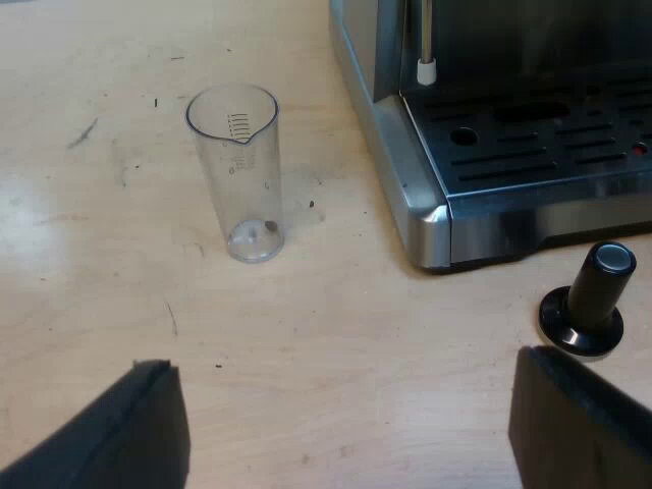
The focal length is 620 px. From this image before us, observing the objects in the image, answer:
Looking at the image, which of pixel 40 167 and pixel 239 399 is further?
pixel 40 167

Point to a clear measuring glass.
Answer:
[240,173]

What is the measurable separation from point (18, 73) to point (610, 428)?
0.616 metres

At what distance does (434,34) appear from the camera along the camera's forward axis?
1.320 feet

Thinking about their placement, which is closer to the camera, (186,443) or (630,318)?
(186,443)

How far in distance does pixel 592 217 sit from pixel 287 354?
0.702 feet

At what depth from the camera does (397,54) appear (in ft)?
1.409

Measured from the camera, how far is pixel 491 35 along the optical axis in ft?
1.421

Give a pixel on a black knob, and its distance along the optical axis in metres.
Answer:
(591, 301), 0.348 metres

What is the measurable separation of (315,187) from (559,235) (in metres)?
0.179

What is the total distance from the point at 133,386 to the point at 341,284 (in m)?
0.313

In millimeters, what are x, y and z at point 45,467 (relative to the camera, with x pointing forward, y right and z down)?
(78, -36, 26)

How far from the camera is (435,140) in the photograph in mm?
419

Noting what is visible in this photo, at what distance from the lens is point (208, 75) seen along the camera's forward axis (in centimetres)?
56.6

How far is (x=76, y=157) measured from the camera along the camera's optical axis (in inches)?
19.52

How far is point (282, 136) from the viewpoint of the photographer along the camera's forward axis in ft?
1.675

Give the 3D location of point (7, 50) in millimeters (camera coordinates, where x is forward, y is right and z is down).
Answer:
(595, -313, -201)

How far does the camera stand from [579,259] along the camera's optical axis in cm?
42.2

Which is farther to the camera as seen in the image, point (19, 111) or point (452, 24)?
point (19, 111)

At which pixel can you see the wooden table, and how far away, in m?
(306,346), 0.381 m
